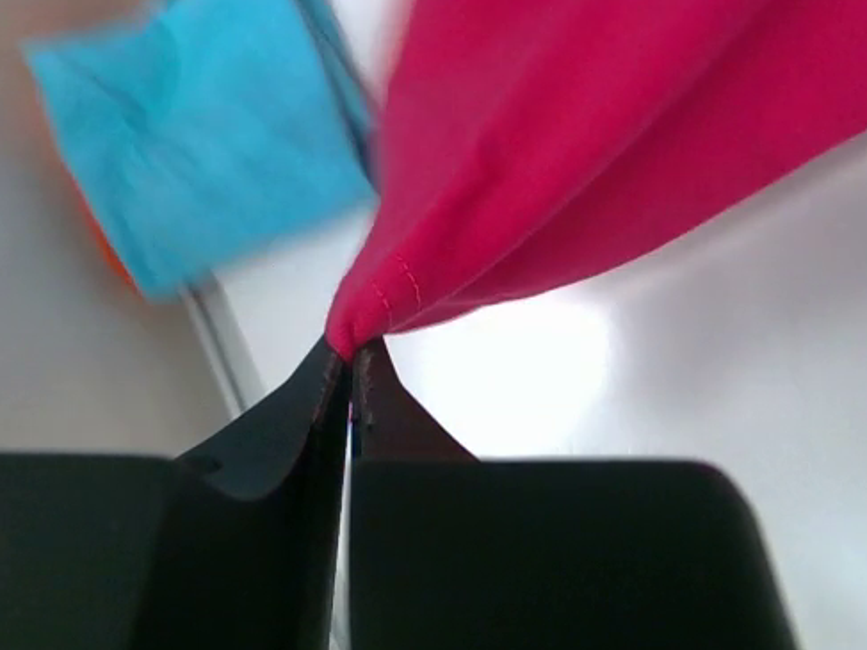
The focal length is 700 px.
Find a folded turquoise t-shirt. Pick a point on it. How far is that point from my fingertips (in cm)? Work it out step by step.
Where the fingertips would meet: pixel (352, 332), depth ≈ 14.9 cm
Folded turquoise t-shirt: pixel (194, 132), depth ≈ 46.1 cm
Ahead = object depth − fingertip depth = 46.1 − 14.9 = 31.2 cm
Right of the fingertips ≈ -11.7 cm
Down from the fingertips ≈ -9.7 cm
Distance = √(ahead² + right² + down²) = √(31.2² + (-11.7)² + (-9.7)²) = 34.7 cm
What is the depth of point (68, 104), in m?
0.475
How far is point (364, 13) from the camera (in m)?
0.479
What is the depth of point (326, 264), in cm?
48.0
